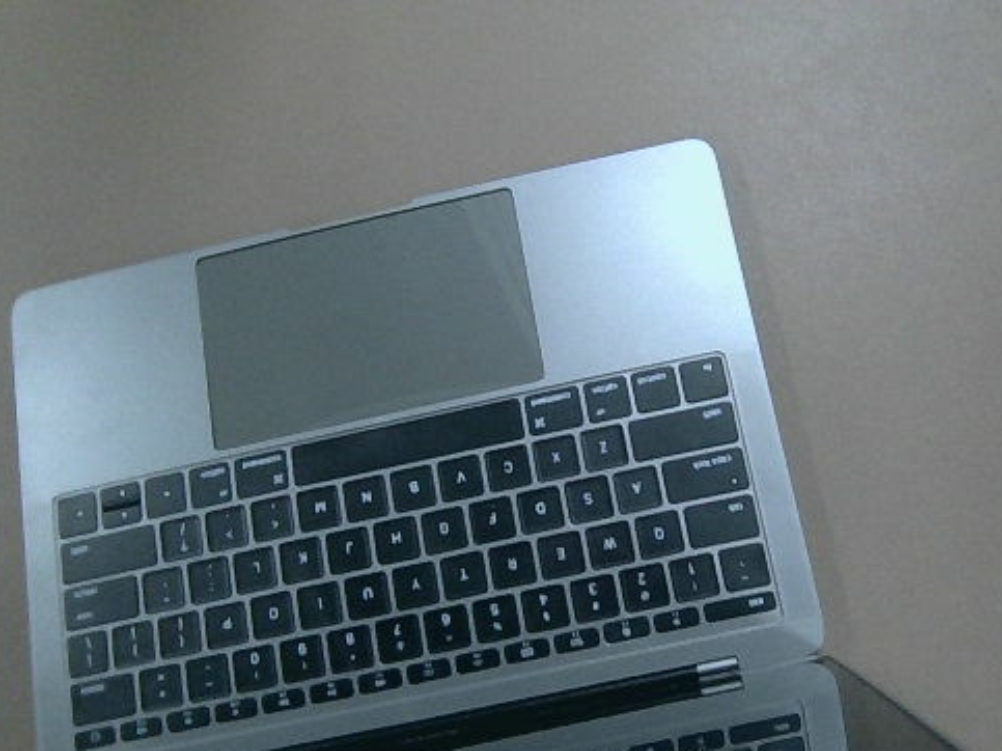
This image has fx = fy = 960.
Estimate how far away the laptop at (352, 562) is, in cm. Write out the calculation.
Real size ≈ 30.2 cm
Edges: (33, 628), (786, 474)
Apparent size = sqrt((786 - 33)^2 + (628 - 474)^2) = 769 px
Depth = focal length * real size / apparent size = 960 * 30.2 / 769 = 37.7 cm
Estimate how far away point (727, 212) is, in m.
0.384
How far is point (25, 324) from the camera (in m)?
0.406
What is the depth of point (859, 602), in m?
0.358
